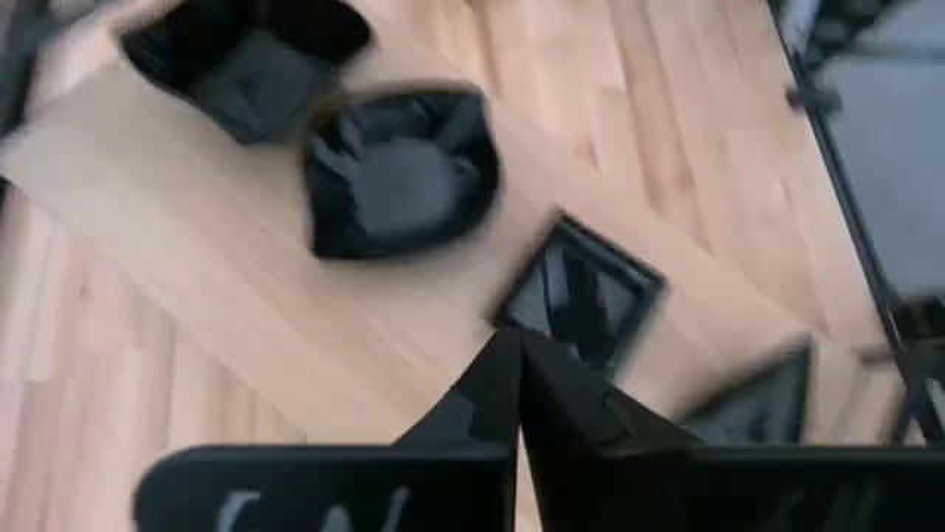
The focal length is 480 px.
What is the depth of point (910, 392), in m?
0.408
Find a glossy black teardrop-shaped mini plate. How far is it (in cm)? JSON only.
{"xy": [399, 148], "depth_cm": 22.1}
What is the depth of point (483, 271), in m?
0.236
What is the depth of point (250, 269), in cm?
22.3
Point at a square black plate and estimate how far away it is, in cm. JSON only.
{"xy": [582, 297], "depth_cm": 22.1}
